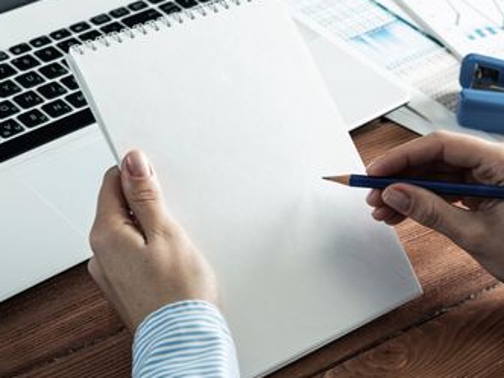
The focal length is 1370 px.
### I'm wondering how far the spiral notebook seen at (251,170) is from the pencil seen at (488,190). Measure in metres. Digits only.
0.134

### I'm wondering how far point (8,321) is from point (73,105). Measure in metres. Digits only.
0.167

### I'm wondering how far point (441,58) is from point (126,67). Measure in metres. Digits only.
0.261

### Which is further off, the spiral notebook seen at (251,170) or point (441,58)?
point (441,58)

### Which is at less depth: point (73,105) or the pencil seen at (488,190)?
pencil seen at (488,190)

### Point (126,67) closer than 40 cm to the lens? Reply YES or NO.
NO

